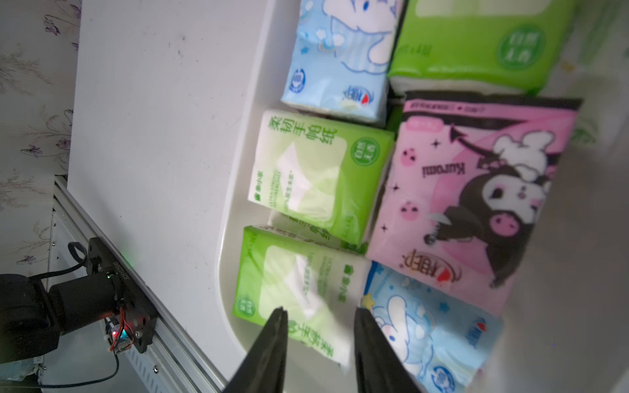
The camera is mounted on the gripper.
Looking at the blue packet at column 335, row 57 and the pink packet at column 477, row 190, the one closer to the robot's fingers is the pink packet.
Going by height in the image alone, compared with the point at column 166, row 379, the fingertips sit higher.
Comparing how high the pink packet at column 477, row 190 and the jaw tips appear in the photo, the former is higher.
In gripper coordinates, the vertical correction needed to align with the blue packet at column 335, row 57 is 95 millimeters up.
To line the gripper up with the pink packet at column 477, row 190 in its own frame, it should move 57 millimeters to the right and 54 millimeters up.
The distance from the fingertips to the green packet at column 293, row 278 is 24 millimeters.
